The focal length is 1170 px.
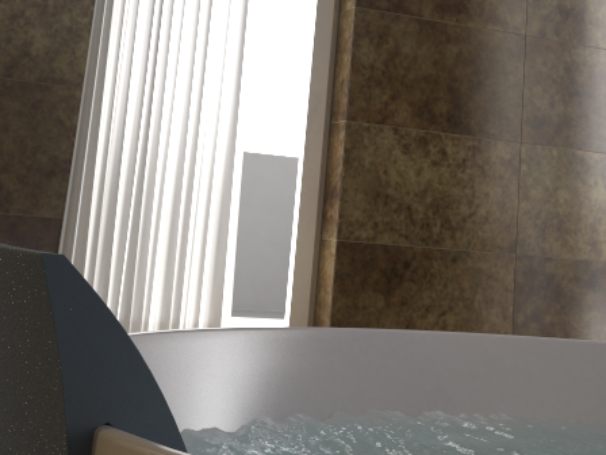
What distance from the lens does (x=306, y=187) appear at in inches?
144

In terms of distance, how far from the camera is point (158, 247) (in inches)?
133

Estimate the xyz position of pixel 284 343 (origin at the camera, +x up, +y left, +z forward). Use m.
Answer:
(-0.18, 0.03, 2.00)

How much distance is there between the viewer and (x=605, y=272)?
3.98m

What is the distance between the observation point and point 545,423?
2.12m

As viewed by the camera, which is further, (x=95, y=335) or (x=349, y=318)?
(x=349, y=318)

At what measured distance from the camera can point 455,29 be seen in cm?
374

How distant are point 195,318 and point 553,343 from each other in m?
1.36

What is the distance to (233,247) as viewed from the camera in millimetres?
3461

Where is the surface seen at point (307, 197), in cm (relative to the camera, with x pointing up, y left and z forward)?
(10, -2, 367)

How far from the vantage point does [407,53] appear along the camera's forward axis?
3.68 meters

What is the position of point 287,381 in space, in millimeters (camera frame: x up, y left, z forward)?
(-235, 23, 1956)

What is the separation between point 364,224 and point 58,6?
1.12 m

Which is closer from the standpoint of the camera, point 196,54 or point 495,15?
point 196,54

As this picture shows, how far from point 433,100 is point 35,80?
1245 mm

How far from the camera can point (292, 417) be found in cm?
191

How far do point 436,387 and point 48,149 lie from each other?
60.5 inches

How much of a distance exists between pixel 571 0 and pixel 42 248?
1.93 m

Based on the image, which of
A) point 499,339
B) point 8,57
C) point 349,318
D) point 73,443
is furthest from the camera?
point 349,318

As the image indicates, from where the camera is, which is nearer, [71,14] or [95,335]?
[95,335]

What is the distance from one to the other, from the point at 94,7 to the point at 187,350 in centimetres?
173

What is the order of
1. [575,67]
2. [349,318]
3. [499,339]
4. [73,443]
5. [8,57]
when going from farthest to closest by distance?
[575,67], [349,318], [8,57], [499,339], [73,443]

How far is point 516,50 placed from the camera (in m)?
3.83
